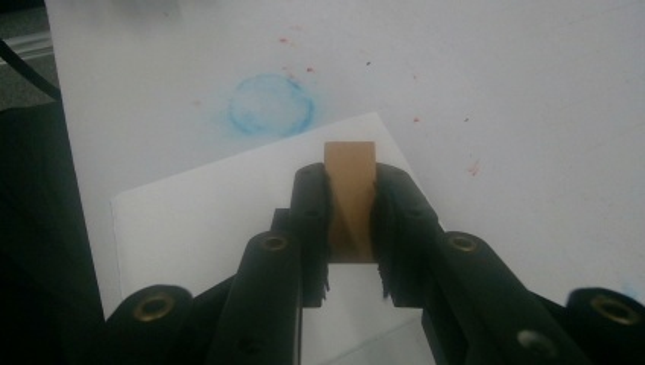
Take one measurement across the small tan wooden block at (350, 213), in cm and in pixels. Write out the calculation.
True size ≈ 3.6 cm
Edge pixels: (350, 142), (350, 262)
Size in the image = 262 - 142 = 120 px
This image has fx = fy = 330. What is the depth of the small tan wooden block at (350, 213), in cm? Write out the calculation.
Distance = focal length * true size / size in the image = 330 * 3.6 / 120 = 9.9 cm
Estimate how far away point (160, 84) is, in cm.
18.9
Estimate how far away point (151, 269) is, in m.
0.148
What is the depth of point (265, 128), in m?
0.184
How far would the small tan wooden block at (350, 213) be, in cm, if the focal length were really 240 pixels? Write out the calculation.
Distance = focal length * true size / size in the image = 240 * 3.6 / 120 = 7.2 cm
